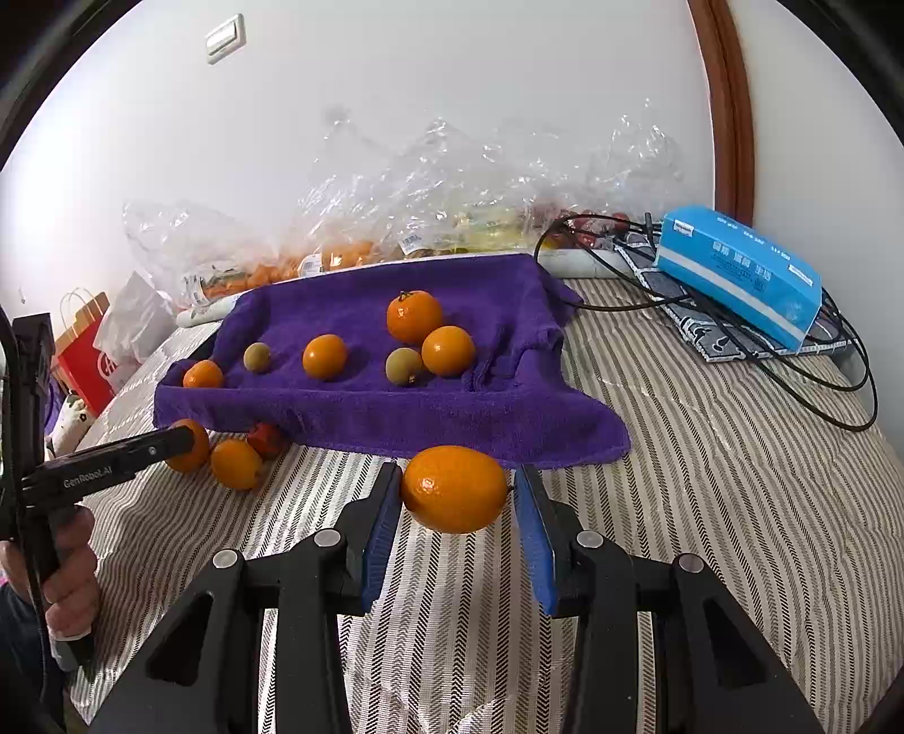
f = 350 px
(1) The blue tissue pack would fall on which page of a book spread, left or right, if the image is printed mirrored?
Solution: left
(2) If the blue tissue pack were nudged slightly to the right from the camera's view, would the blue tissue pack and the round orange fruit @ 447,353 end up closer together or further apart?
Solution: further apart
